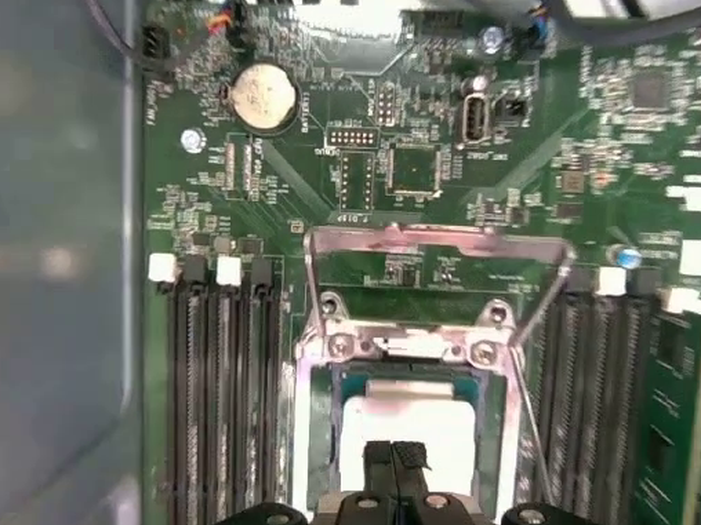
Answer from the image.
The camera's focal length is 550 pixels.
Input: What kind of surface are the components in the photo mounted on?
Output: The components are mounted on a green printed circuit board.
Input: From this vantage point, how far off is pixel (x=336, y=485), in cm?
Output: 18.6 cm from the camera.
Input: Kindly provide the distance between the cpu at (x=407, y=403) and the motherboard at (x=584, y=152). (Unit: cm)
Output: Approximately 10.0 cm.
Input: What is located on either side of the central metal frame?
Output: Rows of long, dark memory slots
Input: Would the cpu at (x=407, y=403) be more than 11 cm from the camera in this shot?
Output: yes
Input: Does the camera see pixel (x=66, y=431) from a shorter distance than pixel (x=291, y=70)?
Output: yes
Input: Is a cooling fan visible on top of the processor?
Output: No, there is none visible.
